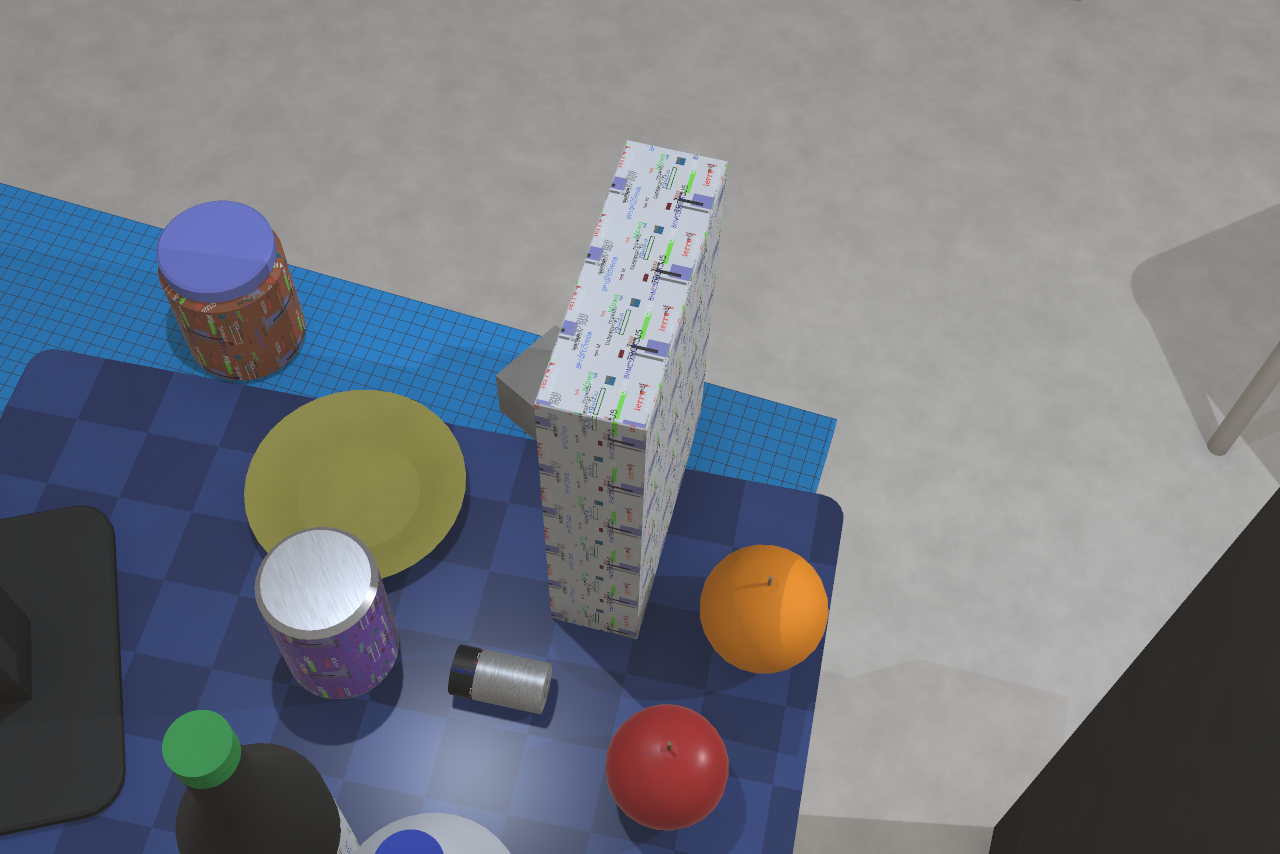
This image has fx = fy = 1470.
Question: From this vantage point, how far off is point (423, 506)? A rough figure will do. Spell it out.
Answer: forty inches

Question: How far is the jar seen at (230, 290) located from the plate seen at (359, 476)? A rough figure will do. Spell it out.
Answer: six inches

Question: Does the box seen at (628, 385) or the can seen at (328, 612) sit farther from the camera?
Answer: the can

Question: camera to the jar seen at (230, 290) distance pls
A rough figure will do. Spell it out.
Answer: thirty-nine inches

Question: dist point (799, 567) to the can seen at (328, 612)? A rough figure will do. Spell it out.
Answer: twelve inches

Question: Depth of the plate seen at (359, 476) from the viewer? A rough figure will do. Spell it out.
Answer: forty-one inches

